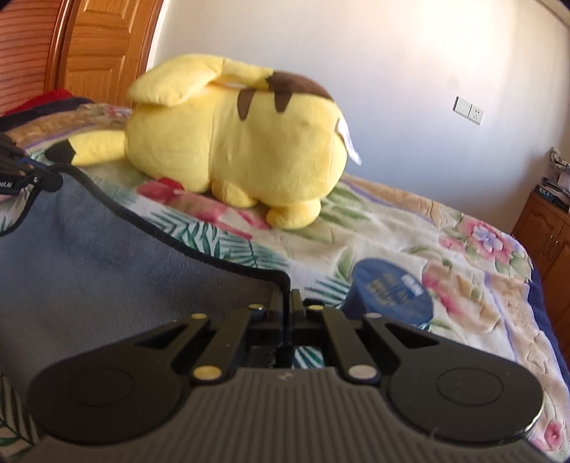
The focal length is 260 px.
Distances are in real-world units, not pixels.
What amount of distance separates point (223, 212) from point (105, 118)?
1.768 feet

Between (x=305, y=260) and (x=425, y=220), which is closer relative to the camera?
(x=305, y=260)

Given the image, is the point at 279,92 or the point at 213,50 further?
the point at 213,50

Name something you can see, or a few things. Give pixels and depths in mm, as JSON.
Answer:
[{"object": "towel", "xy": [106, 270], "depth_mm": 167}, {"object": "blue-lidded tub", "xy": [391, 292], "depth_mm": 168}, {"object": "floral bedspread", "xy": [410, 227], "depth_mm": 482}]

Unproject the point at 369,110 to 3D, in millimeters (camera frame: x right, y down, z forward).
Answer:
(408, -603, 1149)

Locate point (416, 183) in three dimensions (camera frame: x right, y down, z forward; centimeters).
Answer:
(67.3, -25.6, 123.3)

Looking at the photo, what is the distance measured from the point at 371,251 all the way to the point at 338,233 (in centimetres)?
5.7

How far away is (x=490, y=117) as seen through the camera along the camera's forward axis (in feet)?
3.10

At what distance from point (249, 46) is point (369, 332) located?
1.50m

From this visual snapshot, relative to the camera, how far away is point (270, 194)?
363 millimetres

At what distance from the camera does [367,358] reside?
6.1 cm

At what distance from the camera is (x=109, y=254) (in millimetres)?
171

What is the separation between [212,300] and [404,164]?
129.2cm

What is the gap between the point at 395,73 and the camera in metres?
1.02

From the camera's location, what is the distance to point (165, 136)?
0.34 m

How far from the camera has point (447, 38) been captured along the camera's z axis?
840 mm

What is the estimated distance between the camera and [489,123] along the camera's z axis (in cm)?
95.8

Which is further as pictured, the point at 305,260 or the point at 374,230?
the point at 374,230
